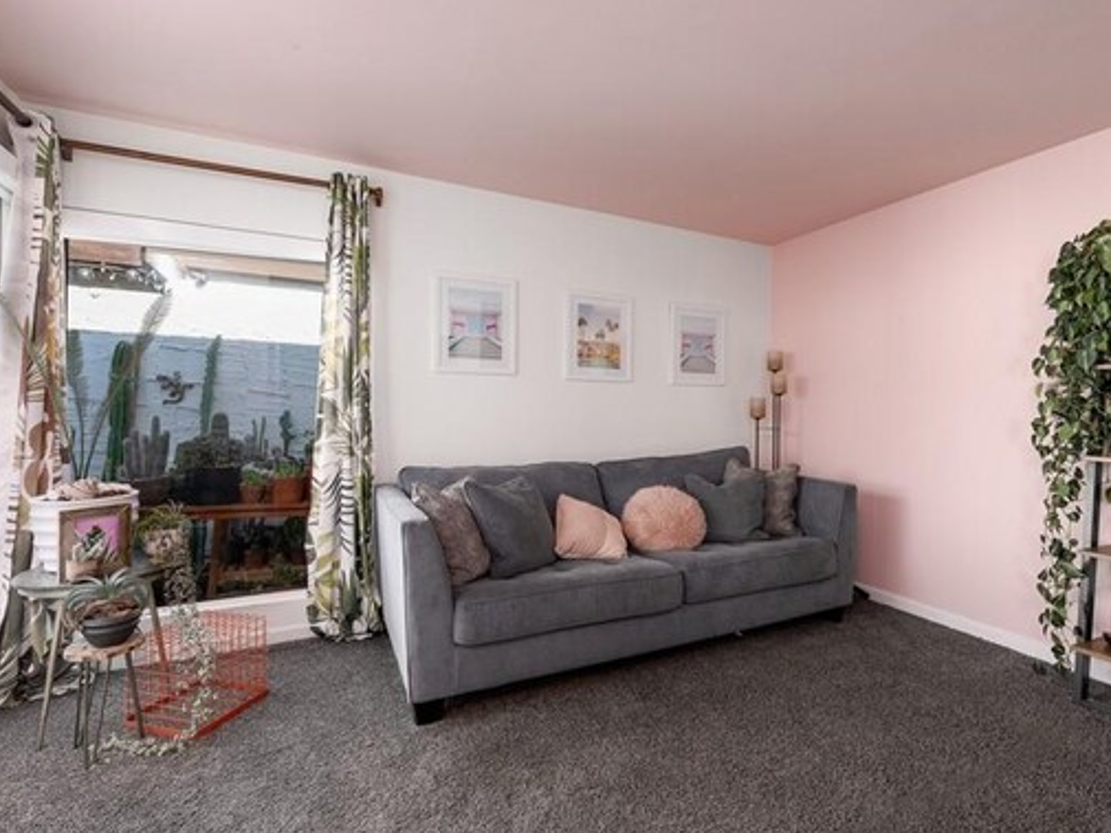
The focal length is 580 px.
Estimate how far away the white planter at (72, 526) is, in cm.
202.7
